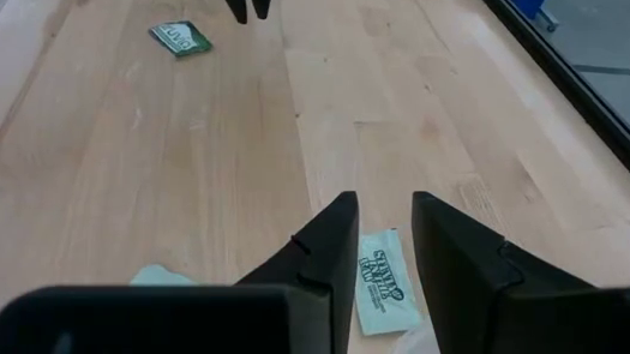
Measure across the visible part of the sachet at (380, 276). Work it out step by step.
Actual size ≈ 5.8 cm
Endpoints: (372, 234), (392, 332)
Size in the image = √((392 − 372)² + (332 − 234)²) = 100 px
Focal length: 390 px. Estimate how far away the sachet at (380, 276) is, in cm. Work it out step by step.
Depth = focal length × actual size ÷ size in the image = 390 × 5.8 ÷ 100 = 22.6 cm
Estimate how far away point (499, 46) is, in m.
0.48
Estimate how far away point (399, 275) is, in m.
0.23
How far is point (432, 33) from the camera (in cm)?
46.8
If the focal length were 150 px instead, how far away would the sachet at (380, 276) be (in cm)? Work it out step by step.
Depth = focal length × actual size ÷ size in the image = 150 × 5.8 ÷ 100 = 8.7 cm
